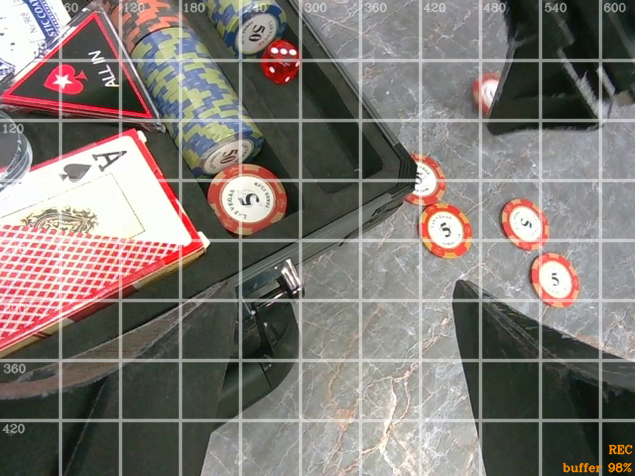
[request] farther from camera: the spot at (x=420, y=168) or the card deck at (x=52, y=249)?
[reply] The spot at (x=420, y=168)
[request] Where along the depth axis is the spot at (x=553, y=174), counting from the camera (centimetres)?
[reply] 32.7 cm
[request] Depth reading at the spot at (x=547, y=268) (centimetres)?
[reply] 29.5 cm
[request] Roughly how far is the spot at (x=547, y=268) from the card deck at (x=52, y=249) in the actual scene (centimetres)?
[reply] 29.4 cm
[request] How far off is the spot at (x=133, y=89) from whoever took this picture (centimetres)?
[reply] 20.7 cm
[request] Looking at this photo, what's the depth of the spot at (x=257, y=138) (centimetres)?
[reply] 21.5 cm
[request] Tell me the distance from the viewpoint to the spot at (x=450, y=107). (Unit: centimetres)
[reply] 32.7 cm
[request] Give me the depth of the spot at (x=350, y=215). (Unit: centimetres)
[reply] 21.6 cm
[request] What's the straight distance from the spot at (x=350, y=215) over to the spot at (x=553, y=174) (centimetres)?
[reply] 20.7 cm
